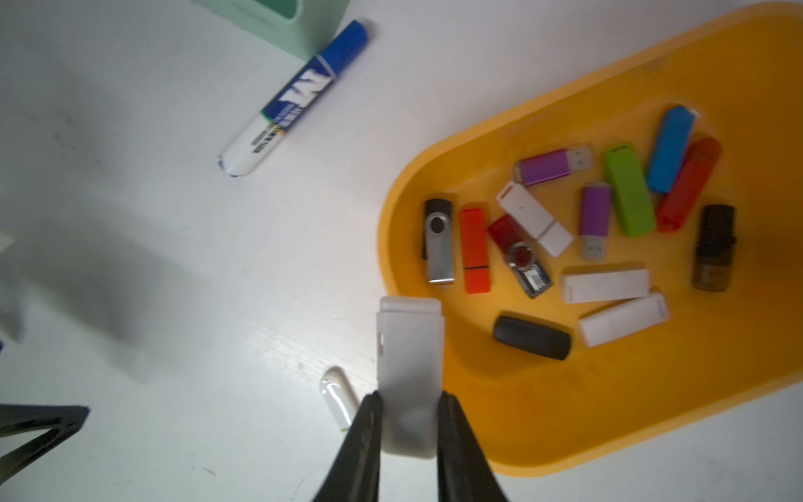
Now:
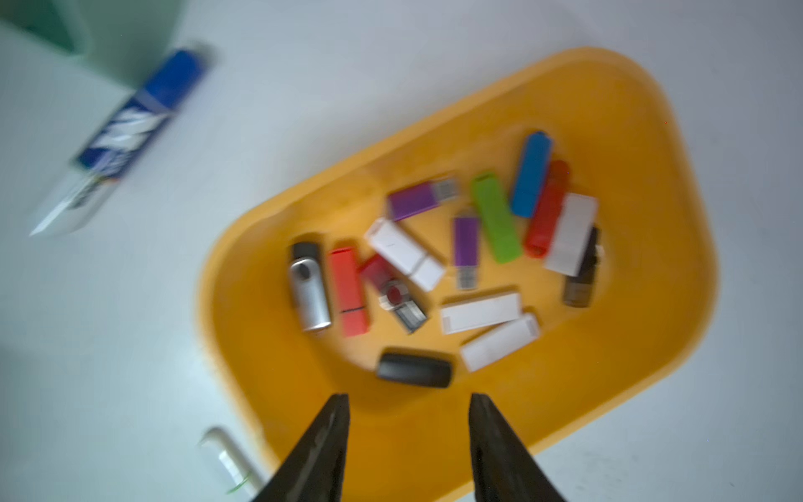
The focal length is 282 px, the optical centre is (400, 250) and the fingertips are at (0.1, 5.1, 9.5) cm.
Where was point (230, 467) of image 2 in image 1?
[344, 408]
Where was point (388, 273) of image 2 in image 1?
[516, 235]
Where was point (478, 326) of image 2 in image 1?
[602, 300]
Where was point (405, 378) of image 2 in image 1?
[520, 344]
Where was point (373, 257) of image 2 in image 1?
[502, 217]
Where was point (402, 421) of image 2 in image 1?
[514, 388]
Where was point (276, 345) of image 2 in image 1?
[414, 287]
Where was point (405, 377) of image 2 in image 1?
[521, 343]
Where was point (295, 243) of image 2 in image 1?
[429, 199]
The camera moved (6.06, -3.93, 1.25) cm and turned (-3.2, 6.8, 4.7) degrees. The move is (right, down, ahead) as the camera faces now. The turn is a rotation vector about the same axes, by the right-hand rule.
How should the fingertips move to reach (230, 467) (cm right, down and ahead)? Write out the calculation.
In image 1: (344, 408)
Lens distortion: small
With the camera's turn undone = (344, 408) rotated by (3.2, -6.8, -4.7) degrees = (323, 397)
Disparity in x = 323 − 230 = 93 px
Pixels from centre = 323 − 400 = -77 px
Depth = (focal length × move right − pixels from centre × move ahead) / disparity = (282 × 6.06 − (-77) × 1.25) / 93 = (1708.92 − (-96.25)) / 93 = 1805.17 / 93 = 19.4 cm
Right of the camera ≈ -11.7 cm
Down from the camera ≈ 14.0 cm
Offset = (right, down, depth) − fingertips = (-11.7, 14.0, 19.4) − (0.1, 5.1, 9.5) = (-11.8, 8.9, 9.9) cm
Is that point where the fingertips would close? no
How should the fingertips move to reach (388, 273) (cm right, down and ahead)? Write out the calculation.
In image 1: (516, 235)
Lens distortion: small
With the camera's turn undone = (516, 235) rotated by (3.2, -6.8, -4.7) degrees = (477, 212)
Disparity in x = 477 − 388 = 89 px
Pixels from centre = 477 − 400 = 77 px
Depth = (focal length × move right − pixels from centre × move ahead) / disparity = (282 × 6.06 − 77 × 1.25) / 89 = (1708.92 − 96.25) / 89 = 1612.67 / 89 = 18.1 cm
Right of the camera = (x − centre x) × depth / focal length = (388 − 400) × 18.1 / 282 = -0.8 cm
Down from the camera = (y − centre y) × depth / focal length = (273 − 250) × 18.1 / 282 = 1.5 cm
Offset = (right, down, depth) − fingertips = (-0.8, 1.5, 18.1) − (0.1, 5.1, 9.5) = (-0.9, -3.6, 8.6) cm
Is that point where the fingertips would close? no
